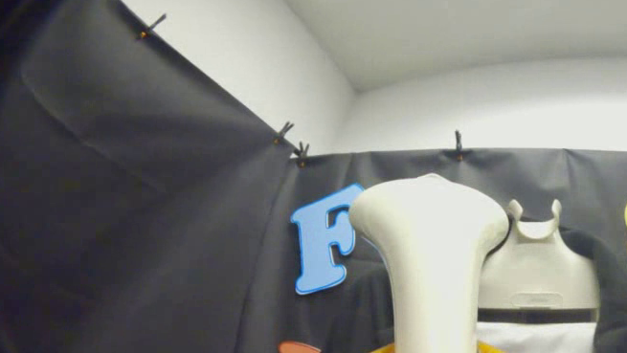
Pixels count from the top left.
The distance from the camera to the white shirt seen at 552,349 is 6 inches.
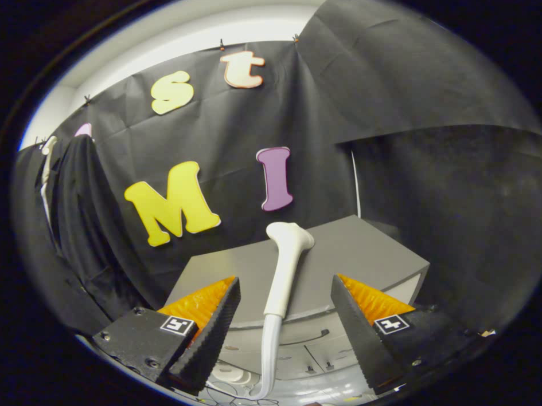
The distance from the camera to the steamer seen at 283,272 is 11 inches.
